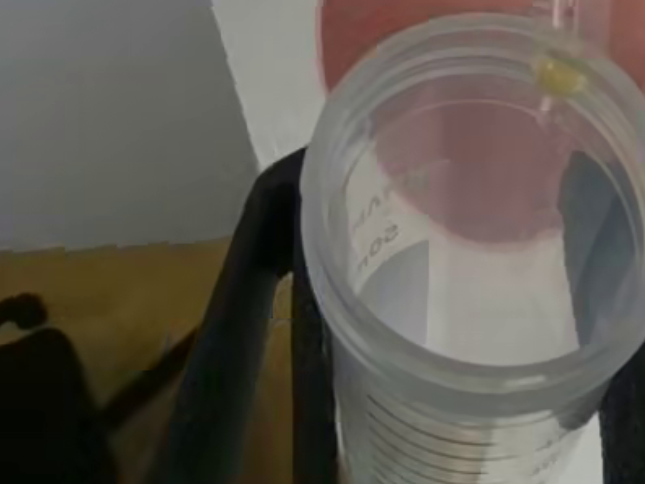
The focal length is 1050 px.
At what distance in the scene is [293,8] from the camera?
0.472m

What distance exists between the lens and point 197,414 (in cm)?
8.9

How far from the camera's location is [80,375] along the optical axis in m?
1.259

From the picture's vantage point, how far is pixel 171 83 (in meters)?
0.648

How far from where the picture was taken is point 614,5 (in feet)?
1.145

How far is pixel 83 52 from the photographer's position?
572mm

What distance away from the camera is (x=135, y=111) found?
66.9 centimetres
